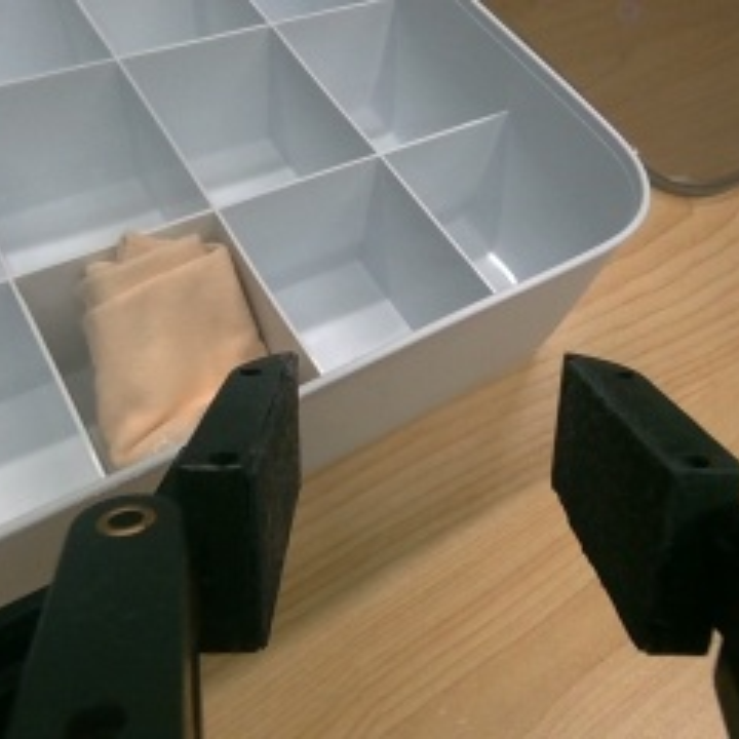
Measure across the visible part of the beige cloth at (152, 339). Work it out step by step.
Physical size ≈ 4.5 cm
Opposite edges: (93, 362), (243, 306)
Apparent size = √((243 − 93)² + (362 − 306)²) = 160 px
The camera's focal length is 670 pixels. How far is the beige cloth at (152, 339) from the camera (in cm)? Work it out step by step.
Distance from the camera = focal length × physical size / apparent size = 670 × 4.5 / 160 = 18.8 cm
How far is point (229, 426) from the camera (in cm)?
8.1
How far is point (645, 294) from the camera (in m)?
0.292
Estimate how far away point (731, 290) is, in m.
0.300
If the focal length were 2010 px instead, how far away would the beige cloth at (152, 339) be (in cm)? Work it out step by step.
Distance from the camera = focal length × physical size / apparent size = 2010 × 4.5 / 160 = 56.5 cm
